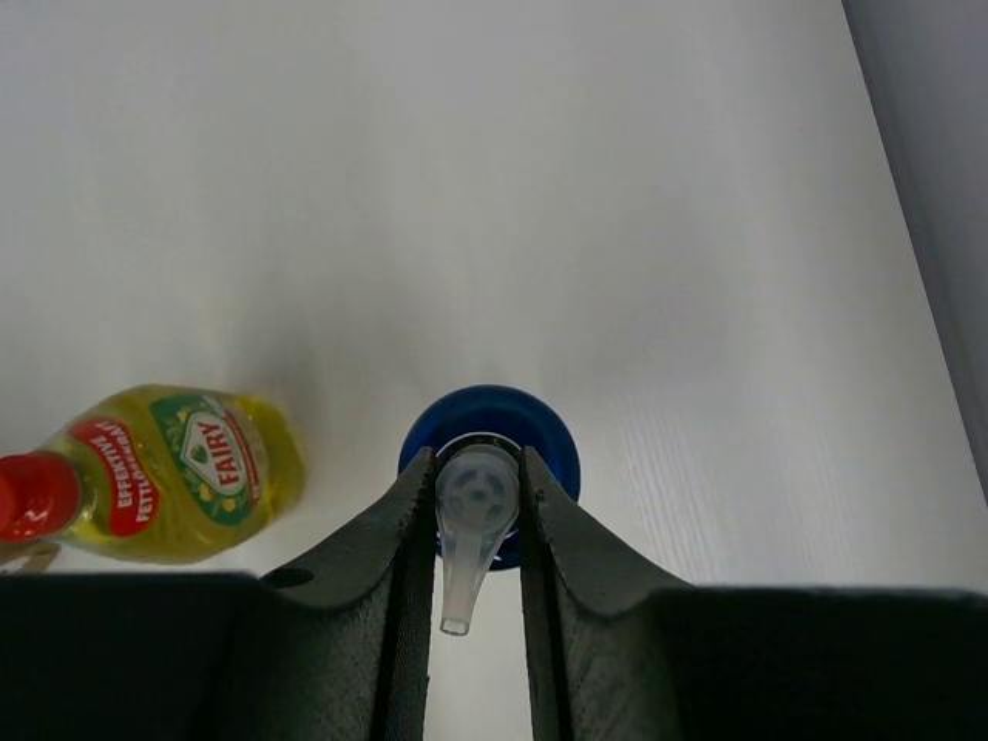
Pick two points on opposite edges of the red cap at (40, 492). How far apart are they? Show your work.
True size ≈ 2.8 cm
Edge pixels: (40, 453), (40, 536)
Apparent size = 536 - 453 = 83 px
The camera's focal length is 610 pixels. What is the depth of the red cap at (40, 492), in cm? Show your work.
Distance from the camera = focal length × true size / apparent size = 610 × 2.8 / 83 = 20.6 cm
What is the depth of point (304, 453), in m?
0.39
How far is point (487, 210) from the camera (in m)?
0.40
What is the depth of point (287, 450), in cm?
37.9
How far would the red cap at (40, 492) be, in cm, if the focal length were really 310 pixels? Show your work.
Distance from the camera = focal length × true size / apparent size = 310 × 2.8 / 83 = 10.5 cm
